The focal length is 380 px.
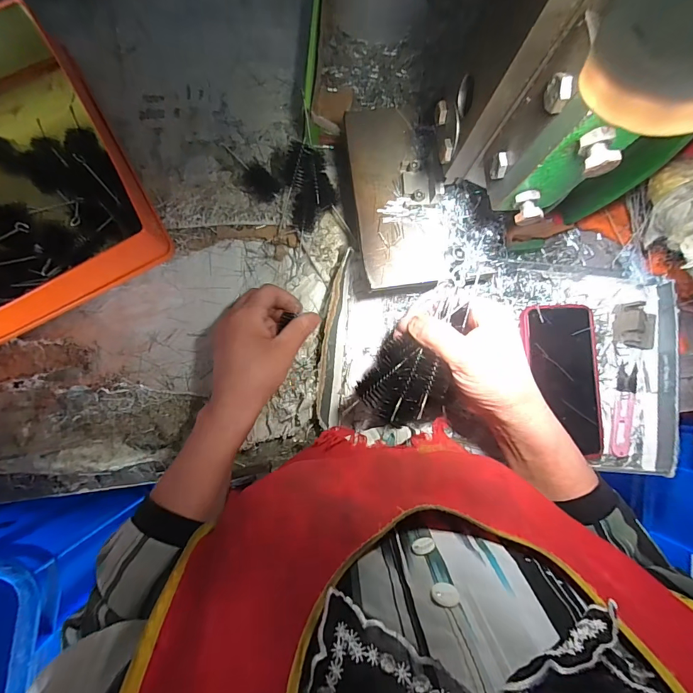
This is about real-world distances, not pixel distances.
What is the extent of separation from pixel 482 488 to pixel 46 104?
1.800 ft

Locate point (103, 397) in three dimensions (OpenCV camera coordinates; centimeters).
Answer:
(-23.9, 5.0, 37.2)

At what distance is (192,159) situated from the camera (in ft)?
1.32

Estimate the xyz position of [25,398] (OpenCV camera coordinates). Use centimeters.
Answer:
(-31.4, 5.1, 37.0)

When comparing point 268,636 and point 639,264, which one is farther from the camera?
point 639,264

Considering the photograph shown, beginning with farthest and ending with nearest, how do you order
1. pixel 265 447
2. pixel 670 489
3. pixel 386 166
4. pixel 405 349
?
1. pixel 670 489
2. pixel 265 447
3. pixel 386 166
4. pixel 405 349

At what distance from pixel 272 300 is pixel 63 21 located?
1.266 feet

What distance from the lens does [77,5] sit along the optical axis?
1.322 feet

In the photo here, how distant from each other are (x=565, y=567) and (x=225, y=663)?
6.29 inches

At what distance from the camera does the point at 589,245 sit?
0.43 meters

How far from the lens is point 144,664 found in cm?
15.5

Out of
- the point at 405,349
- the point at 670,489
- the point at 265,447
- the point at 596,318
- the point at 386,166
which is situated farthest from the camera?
the point at 670,489

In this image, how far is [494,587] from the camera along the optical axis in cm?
17.9

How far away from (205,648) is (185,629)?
0.01 meters

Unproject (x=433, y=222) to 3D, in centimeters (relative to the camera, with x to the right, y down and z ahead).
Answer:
(7.9, -11.3, 34.3)

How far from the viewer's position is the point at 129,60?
40.8cm

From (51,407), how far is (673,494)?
0.84 metres

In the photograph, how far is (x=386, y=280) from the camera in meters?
0.34

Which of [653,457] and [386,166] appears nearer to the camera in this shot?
[386,166]

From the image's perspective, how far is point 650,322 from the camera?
415mm

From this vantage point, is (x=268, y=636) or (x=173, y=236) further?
(x=173, y=236)

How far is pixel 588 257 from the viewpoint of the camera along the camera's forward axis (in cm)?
43.2

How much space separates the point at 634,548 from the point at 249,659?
28.1 centimetres
